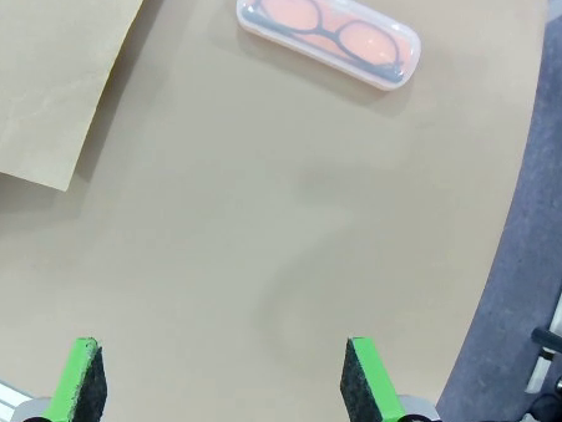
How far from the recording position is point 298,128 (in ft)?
1.25

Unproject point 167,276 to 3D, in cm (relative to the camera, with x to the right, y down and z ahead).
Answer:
(-9.6, 5.6, 37.1)

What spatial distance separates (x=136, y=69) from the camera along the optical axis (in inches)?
14.50

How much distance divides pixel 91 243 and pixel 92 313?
0.06 meters

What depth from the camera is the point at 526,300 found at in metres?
1.35

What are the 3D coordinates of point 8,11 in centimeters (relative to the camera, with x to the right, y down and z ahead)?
(-20.6, -15.7, 27.7)

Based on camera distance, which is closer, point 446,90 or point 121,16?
point 121,16

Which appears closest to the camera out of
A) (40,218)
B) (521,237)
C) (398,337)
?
(40,218)

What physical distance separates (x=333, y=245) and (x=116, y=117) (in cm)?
21.8

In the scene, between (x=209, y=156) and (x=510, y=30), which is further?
(x=510, y=30)

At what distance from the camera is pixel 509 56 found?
1.319 feet

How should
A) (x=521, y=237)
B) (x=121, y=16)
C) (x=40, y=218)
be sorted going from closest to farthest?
(x=121, y=16), (x=40, y=218), (x=521, y=237)

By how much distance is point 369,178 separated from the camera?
0.39m

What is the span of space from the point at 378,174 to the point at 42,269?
12.18 inches

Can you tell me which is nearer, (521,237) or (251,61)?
(251,61)

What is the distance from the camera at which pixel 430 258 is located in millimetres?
392

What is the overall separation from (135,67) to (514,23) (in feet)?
1.25

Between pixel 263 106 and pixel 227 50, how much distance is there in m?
0.06

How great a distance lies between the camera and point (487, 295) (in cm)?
133.3

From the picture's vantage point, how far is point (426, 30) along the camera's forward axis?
1.292 ft

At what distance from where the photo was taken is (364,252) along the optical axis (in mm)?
386

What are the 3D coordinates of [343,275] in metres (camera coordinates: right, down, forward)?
(0.054, 0.056, 0.384)

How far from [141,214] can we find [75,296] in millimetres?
96
